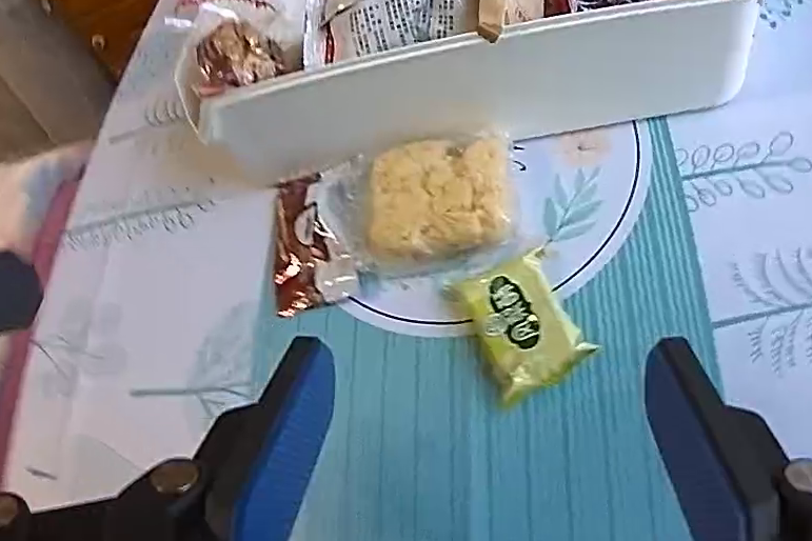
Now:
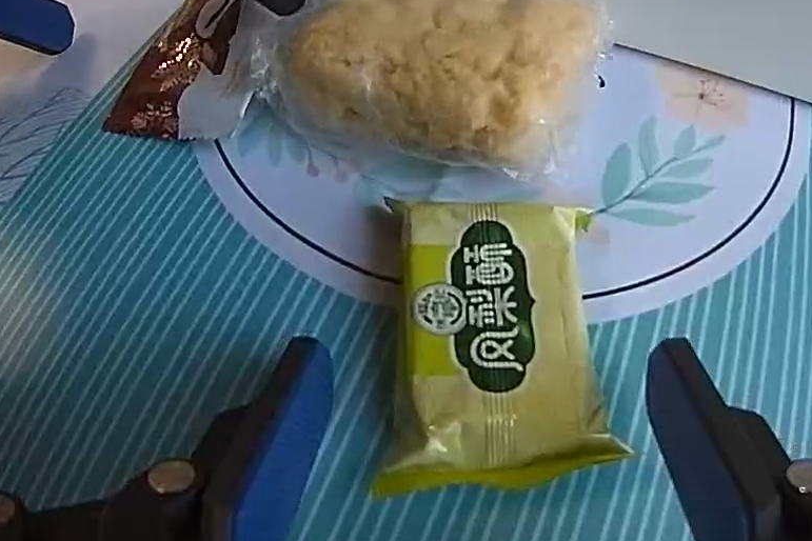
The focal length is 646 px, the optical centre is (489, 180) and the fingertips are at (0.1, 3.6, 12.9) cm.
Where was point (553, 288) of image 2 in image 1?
[537, 293]
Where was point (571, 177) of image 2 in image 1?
[528, 230]
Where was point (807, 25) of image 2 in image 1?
[616, 89]
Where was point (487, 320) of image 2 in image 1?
[515, 320]
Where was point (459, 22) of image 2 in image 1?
[439, 187]
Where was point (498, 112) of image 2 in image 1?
[484, 223]
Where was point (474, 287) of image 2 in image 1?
[503, 309]
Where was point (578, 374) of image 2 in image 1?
[564, 325]
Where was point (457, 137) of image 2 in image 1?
[473, 243]
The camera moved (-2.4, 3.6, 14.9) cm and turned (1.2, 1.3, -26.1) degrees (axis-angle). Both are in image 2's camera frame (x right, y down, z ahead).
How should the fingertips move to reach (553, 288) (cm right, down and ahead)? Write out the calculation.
In image 1: (537, 293)
Lens distortion: small
Corrected for the turn = (537, 293) rotated by (-1.2, -1.3, 26.1) degrees = (465, 313)
Parallax in x = 465 - 553 = -88 px
Pixels from centre = 465 - 489 = -24 px
Depth = (focal length × move right - pixels from centre × move ahead) / parallax = (646 × (-2.4) - (-24) × 14.9) / (-88) = (-1550.4 - (-357.6)) / (-88) = -1192.8 / (-88) = 13.6 cm
Right of the camera = (x - centre x) × depth / focal length = (553 - 489) × 13.6 / 646 = 1.3 cm
Down from the camera = (y - centre y) × depth / focal length = (288 - 180) × 13.6 / 646 = 2.3 cm
Offset = (right, down, depth) - fingertips = (1.3, 2.3, 13.6) - (0.1, 3.6, 12.9) = (1.2, -1.3, 0.7) cm
Between the fingers? maybe
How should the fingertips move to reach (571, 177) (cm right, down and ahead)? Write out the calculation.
In image 1: (528, 230)
Lens distortion: small
Corrected for the turn = (528, 230) rotated by (-1.2, -1.3, 26.1) degrees = (485, 252)
Parallax in x = 485 - 571 = -86 px
Pixels from centre = 485 - 489 = -4 px
Depth = (focal length × move right - pixels from centre × move ahead) / parallax = (646 × (-2.4) - (-4) × 14.9) / (-86) = (-1550.4 - (-59.6)) / (-86) = -1490.8 / (-86) = 17.3 cm
Right of the camera = (x - centre x) × depth / focal length = (571 - 489) × 17.3 / 646 = 2.2 cm
Down from the camera = (y - centre y) × depth / focal length = (177 - 180) × 17.3 / 646 = -0.1 cm
Offset = (right, down, depth) - fingertips = (2.2, -0.1, 17.3) - (0.1, 3.6, 12.9) = (2.1, -3.7, 4.4) cm
Between the fingers? no
